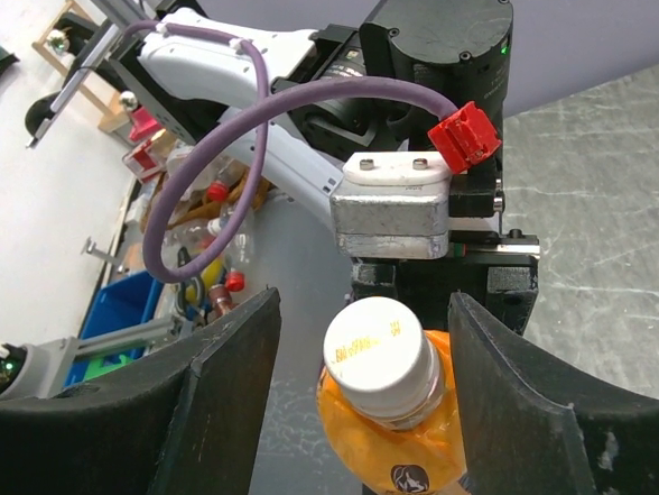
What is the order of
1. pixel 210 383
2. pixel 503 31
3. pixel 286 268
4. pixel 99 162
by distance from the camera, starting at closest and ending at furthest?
1. pixel 210 383
2. pixel 503 31
3. pixel 286 268
4. pixel 99 162

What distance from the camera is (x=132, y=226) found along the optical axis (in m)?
3.142

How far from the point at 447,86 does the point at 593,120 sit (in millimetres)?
537

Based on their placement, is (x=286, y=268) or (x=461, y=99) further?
(x=286, y=268)

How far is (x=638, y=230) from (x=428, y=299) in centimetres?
40.9

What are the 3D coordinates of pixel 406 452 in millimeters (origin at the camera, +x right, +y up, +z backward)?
(24, -64, -150)

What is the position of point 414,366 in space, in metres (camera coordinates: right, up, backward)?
(0.023, -0.032, -0.131)

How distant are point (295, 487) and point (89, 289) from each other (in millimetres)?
2687

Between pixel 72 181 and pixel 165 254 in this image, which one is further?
pixel 72 181

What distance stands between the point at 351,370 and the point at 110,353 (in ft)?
3.122

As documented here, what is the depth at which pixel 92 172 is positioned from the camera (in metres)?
3.153

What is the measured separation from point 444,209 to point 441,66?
7.4 centimetres

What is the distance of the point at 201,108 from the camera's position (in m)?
0.477

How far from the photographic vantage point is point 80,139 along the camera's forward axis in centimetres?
314.9

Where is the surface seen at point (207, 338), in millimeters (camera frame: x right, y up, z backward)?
(-25, -19, -107)

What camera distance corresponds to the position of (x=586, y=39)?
63.9 centimetres

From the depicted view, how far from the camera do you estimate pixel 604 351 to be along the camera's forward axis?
474 millimetres

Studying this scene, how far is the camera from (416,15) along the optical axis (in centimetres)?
21.4

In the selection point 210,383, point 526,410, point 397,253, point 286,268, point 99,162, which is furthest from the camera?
point 99,162

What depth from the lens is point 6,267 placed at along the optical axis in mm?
2606

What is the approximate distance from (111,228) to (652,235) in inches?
123.91

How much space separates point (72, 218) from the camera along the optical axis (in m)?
2.960

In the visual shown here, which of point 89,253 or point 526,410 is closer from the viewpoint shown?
point 526,410
